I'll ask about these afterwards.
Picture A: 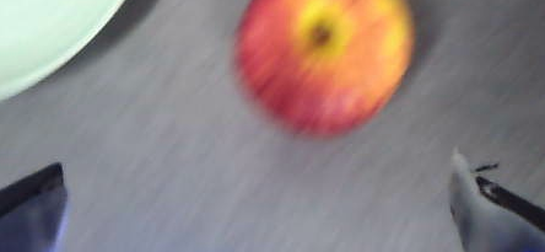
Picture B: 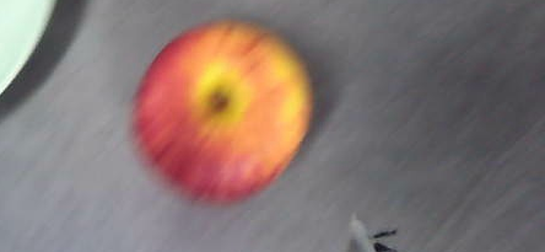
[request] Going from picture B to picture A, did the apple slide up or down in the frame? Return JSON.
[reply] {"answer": "up"}
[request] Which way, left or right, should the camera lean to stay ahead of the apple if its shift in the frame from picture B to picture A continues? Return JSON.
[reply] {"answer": "right"}
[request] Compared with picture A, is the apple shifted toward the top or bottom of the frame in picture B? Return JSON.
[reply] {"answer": "bottom"}
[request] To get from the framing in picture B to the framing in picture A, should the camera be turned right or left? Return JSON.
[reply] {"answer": "left"}
